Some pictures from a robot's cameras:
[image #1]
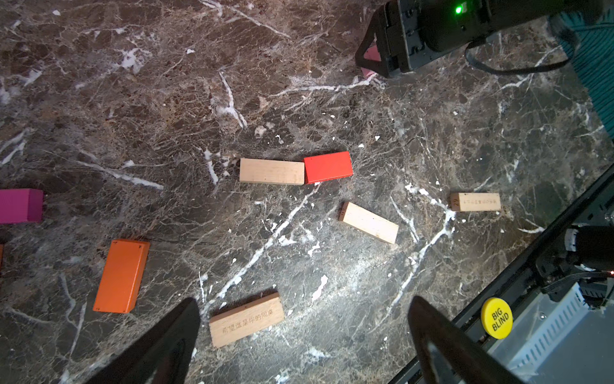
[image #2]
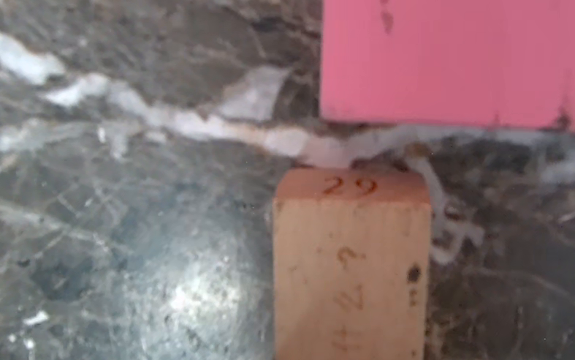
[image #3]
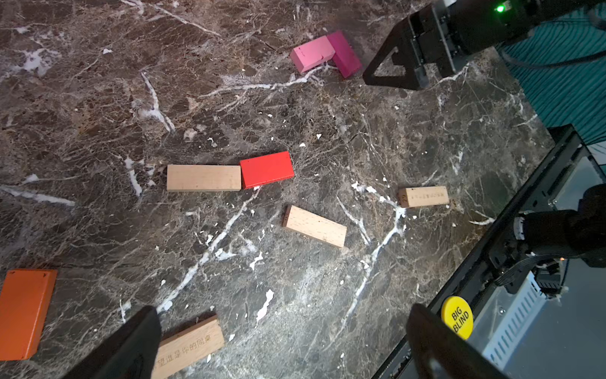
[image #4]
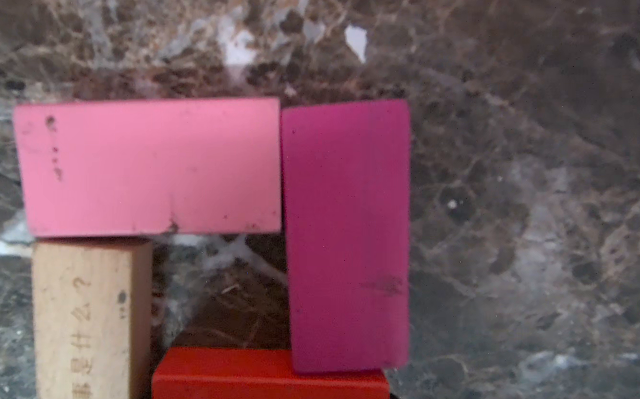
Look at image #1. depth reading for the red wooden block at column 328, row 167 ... 26.6 centimeters.
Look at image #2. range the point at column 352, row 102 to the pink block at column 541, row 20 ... 2.8 centimeters.
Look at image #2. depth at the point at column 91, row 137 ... 9.5 centimeters.
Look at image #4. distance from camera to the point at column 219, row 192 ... 7.1 centimeters.
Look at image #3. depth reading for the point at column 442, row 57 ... 25.4 centimeters.
